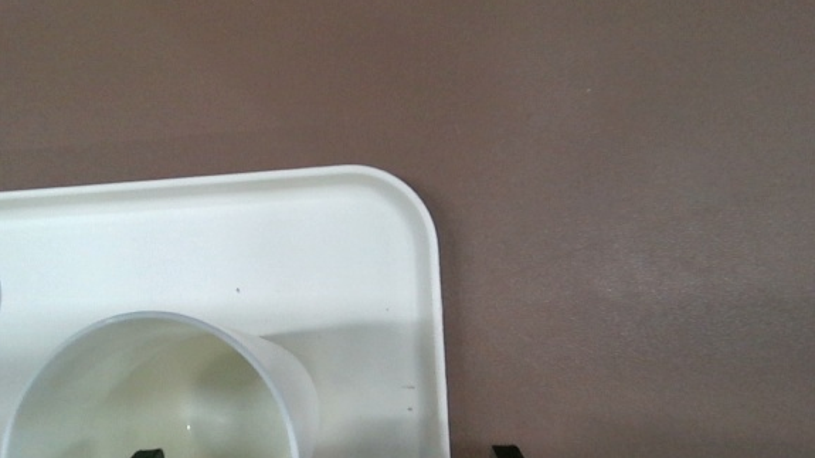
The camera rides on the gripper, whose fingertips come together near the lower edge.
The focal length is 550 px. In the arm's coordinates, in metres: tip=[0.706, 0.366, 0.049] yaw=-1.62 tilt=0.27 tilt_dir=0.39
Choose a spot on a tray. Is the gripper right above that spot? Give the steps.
Tray: at (315, 261)
Going straight down, the gripper lands at: (350, 428)
Gap right in the image ~ -0.012 m
Gap up in the image ~ 0.065 m
Image right, in the arm's axes = (cos(yaw), sin(yaw)) = (cos(-1.62), sin(-1.62)) = (-0.049, -0.999)
Image up, in the arm's axes = (-sin(yaw), cos(yaw)) = (0.999, -0.049)
Move = gap right * image right + gap up * image up = -0.012 * (-0.049, -0.999) + 0.065 * (0.999, -0.049) = (0.066, 0.009) m
New position = tip + move = (0.706, 0.366) + (0.066, 0.009) = (0.772, 0.375) m
Distance to move = sqrt(0.066**2 + 0.009**2) = 0.067 m
Lined up (within 0.02 m)? 0.067 >= 0.02, so no
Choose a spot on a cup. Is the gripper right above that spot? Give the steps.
Cup: at (167, 382)
Going straight down, the gripper lands at: (350, 428)
Gap right in the image ~ -0.068 m
Gap up in the image ~ 0.020 m
Image right, in the arm's axes = (cos(yaw), sin(yaw)) = (cos(-1.62), sin(-1.62)) = (-0.049, -0.999)
Image up, in the arm's axes = (-sin(yaw), cos(yaw)) = (0.999, -0.049)
Move = gap right * image right + gap up * image up = -0.068 * (-0.049, -0.999) + 0.020 * (0.999, -0.049) = (0.023, 0.067) m
New position = tip + move = (0.706, 0.366) + (0.023, 0.067) = (0.729, 0.433) m
Distance to move = sqrt(0.023**2 + 0.067**2) = 0.071 m
Lined up (within 0.02 m)? 0.071 >= 0.02, so no
